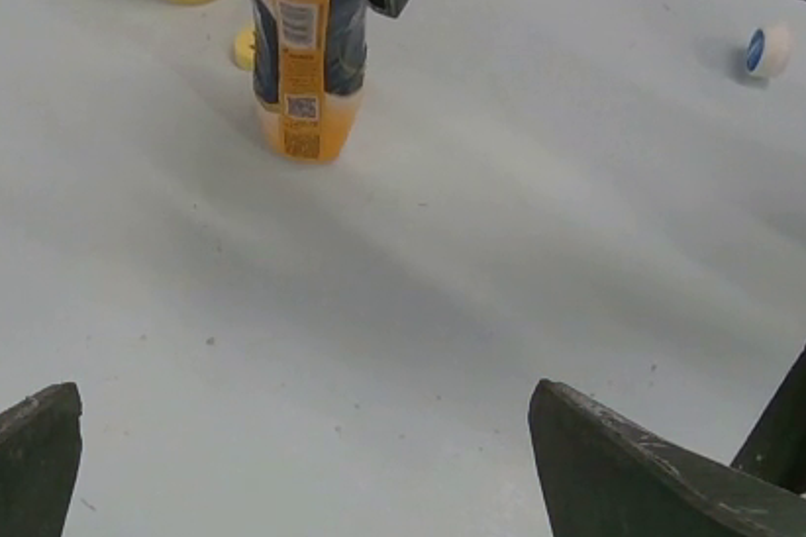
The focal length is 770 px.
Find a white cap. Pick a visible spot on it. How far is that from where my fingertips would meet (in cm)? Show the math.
Where the fingertips would meet: pixel (305, 402), depth ≈ 14.9 cm
White cap: pixel (767, 55), depth ≈ 46.2 cm
Forward = object depth - fingertip depth = 46.2 - 14.9 = 31.3 cm
Right of the fingertips ≈ 27.8 cm
Down from the fingertips ≈ -17.4 cm
Total distance = √(forward² + right² + down²) = √(31.3² + 27.8² + (-17.4)²) = 45.3 cm
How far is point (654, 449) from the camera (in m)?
0.11
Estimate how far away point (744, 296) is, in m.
0.41
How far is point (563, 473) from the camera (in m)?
0.13
